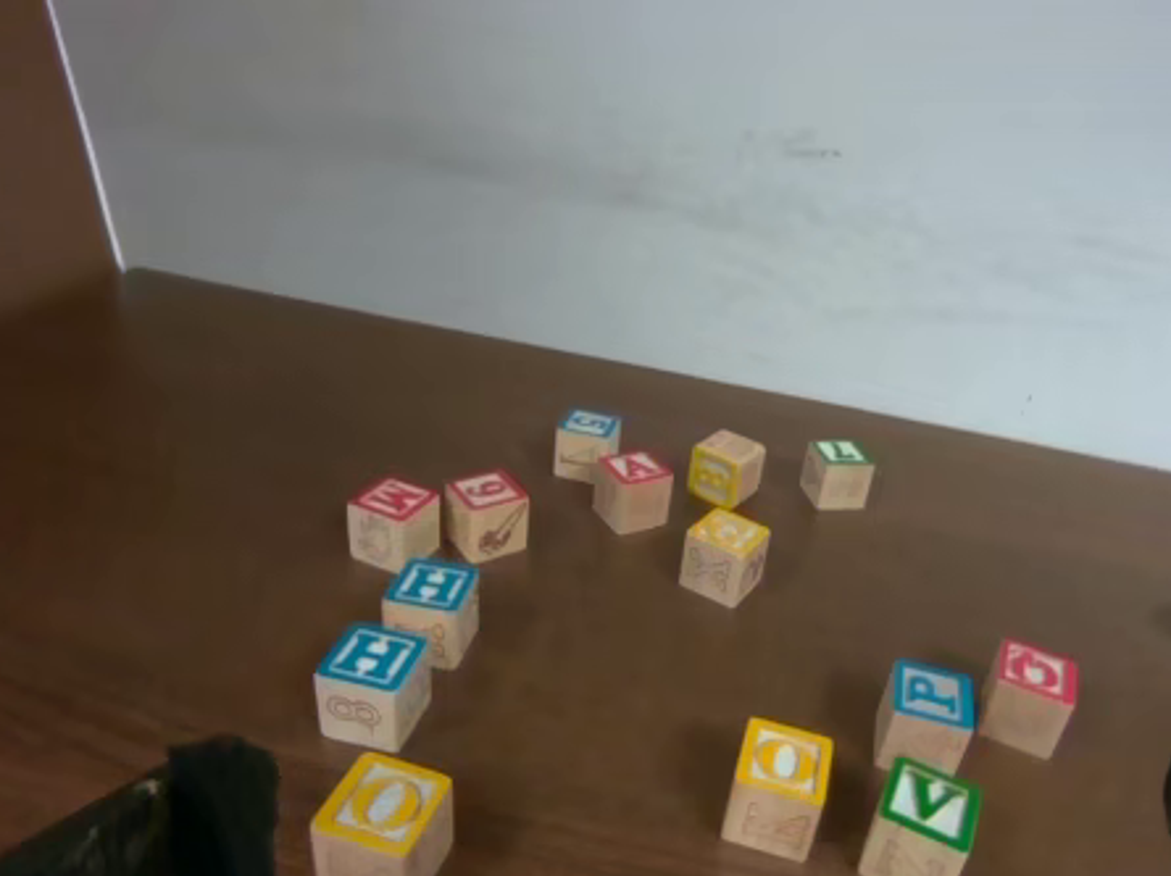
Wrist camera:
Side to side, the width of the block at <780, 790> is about 30 mm.
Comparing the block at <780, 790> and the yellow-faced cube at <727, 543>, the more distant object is the yellow-faced cube.
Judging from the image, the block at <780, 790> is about 41 mm long.
